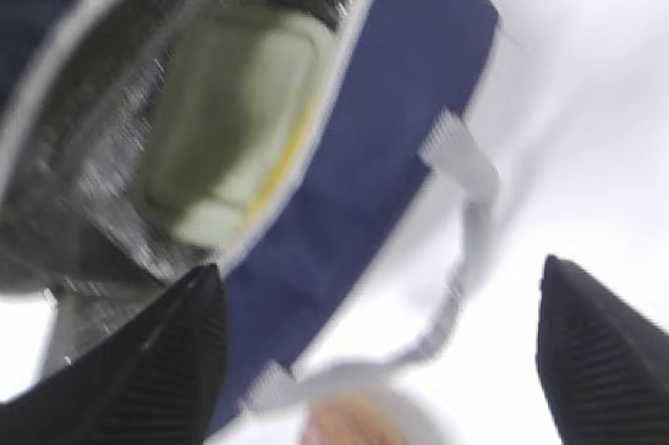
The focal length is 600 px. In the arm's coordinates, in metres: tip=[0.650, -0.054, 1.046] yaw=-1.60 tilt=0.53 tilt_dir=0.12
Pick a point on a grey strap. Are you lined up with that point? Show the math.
Grey strap: pixel (267, 394)
Where the gripper would land: (406, 258)
Offset right in the picture ≈ -0.042 m
Offset up in the picture ≈ -0.036 m
Picture right, in the arm's axes = (cos(yaw), sin(yaw)) = (cos(-1.60), sin(-1.60)) = (-0.029, -1.000)
Picture up, in the arm's axes = (-sin(yaw), cos(yaw)) = (1.000, -0.029)
Move = offset right * picture right + offset up * picture up = -0.042 * (-0.029, -1.000) + (-0.036) * (1.000, -0.029) = (-0.035, 0.043) m
Goal = tip + move = (0.650, -0.054) + (-0.035, 0.043) = (0.615, -0.011) m
Distance to move = sqrt((-0.035)^2 + 0.043^2) = 0.055 m
Lined up (within 0.02 m)? 0.055 >= 0.02, so no
